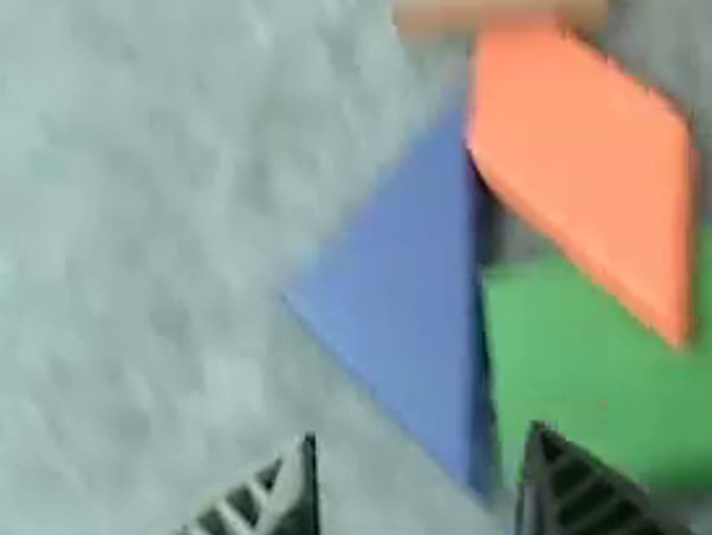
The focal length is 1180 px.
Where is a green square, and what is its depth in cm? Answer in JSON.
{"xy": [624, 387], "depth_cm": 16.0}
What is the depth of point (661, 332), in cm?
16.1
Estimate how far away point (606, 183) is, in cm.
16.9
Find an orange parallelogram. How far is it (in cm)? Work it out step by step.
Pixel: (585, 165)
Edge pixels: (544, 233), (664, 95)
Span in pixels = √((664 − 544)² + (233 − 95)²) = 183 px
Real span ≈ 2.7 cm
Distance = focal length × real span ÷ span in pixels = 1180 × 2.7 ÷ 183 = 17.4 cm
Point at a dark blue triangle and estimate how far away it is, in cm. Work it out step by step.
Pixel: (402, 288)
Edge pixels: (285, 299), (481, 297)
Span in pixels = √((481 − 285)² + (299 − 297)²) = 196 px
Real span ≈ 3.1 cm
Distance = focal length × real span ÷ span in pixels = 1180 × 3.1 ÷ 196 = 18.7 cm
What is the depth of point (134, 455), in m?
0.19
